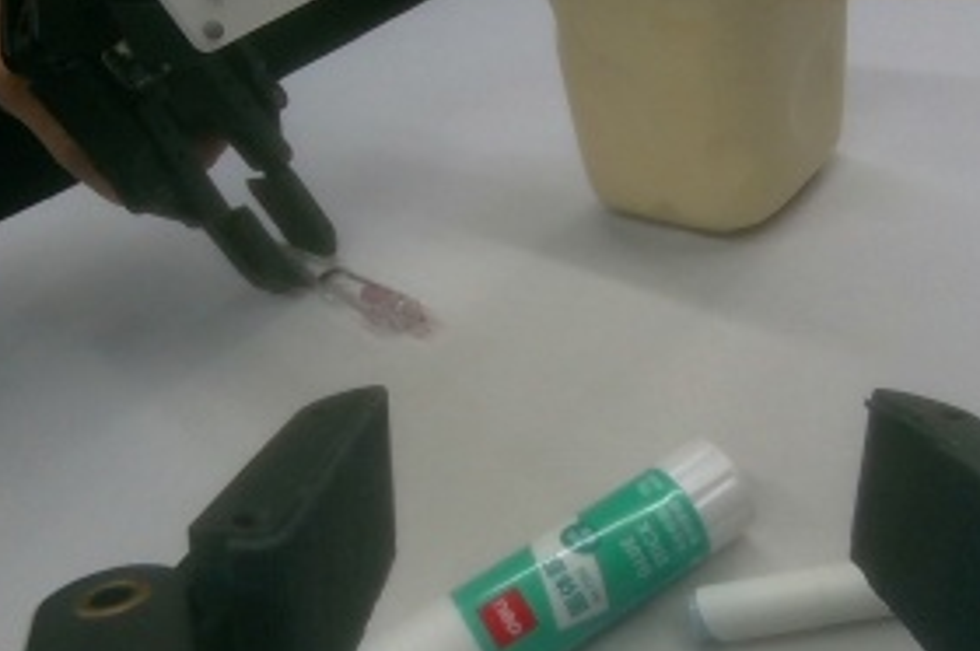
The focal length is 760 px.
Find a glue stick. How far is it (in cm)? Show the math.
Location: (491, 635)
Opposite edges: (521, 547), (582, 641)
Size in the image = √((582 - 521)² + (641 - 547)²) = 112 px
True size ≈ 2.4 cm
Depth = focal length · true size / size in the image = 760 · 2.4 / 112 = 16.3 cm
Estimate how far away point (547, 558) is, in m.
0.168
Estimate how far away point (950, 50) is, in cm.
35.2
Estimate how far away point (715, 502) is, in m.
0.174
